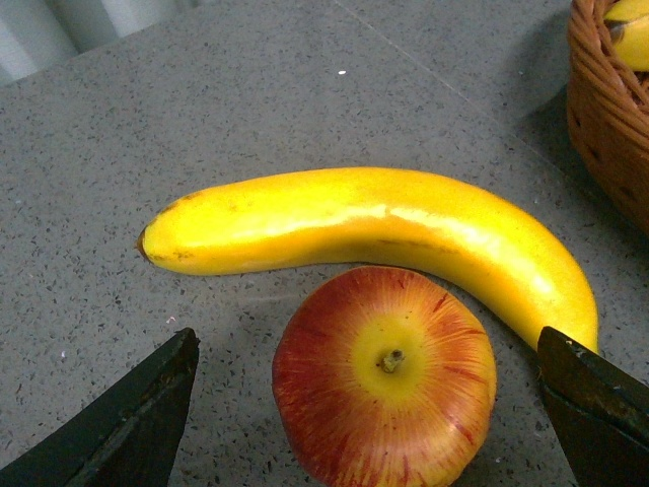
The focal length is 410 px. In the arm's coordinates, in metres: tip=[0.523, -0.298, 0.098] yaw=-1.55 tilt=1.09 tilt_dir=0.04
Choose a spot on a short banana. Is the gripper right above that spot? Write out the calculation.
Short banana: pixel (374, 228)
Going straight down, the gripper lands at: (358, 346)
Error right in the picture ≈ 0.010 m
Error up in the picture ≈ 0.058 m
Picture right, in the arm's axes = (cos(yaw), sin(yaw)) = (cos(-1.55), sin(-1.55)) = (0.021, -1.000)
Picture up, in the arm's axes = (-sin(yaw), cos(yaw)) = (1.000, 0.021)
Move = error right × picture right + error up × picture up = 0.010 × (0.021, -1.000) + 0.058 × (1.000, 0.021) = (0.058, -0.009) m
New position = tip + move = (0.523, -0.298) + (0.058, -0.009) = (0.581, -0.307) m
Distance to move = √(0.058² + (-0.009)²) = 0.059 m
Lined up (within 0.02 m)? 0.059 ≥ 0.02, so no
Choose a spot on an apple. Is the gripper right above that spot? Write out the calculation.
Apple: pixel (384, 374)
Going straight down, the gripper lands at: (358, 346)
Error right in the picture ≈ 0.008 m
Error up in the picture ≈ -0.007 m
Picture right, in the arm's axes = (cos(yaw), sin(yaw)) = (cos(-1.55), sin(-1.55)) = (0.021, -1.000)
Picture up, in the arm's axes = (-sin(yaw), cos(yaw)) = (1.000, 0.021)
Move = error right × picture right + error up × picture up = 0.008 × (0.021, -1.000) + (-0.007) × (1.000, 0.021) = (-0.007, -0.008) m
New position = tip + move = (0.523, -0.298) + (-0.007, -0.008) = (0.516, -0.306) m
Distance to move = √((-0.007)² + (-0.008)²) = 0.011 m
Lined up (within 0.02 m)? 0.011 < 0.02, so yes
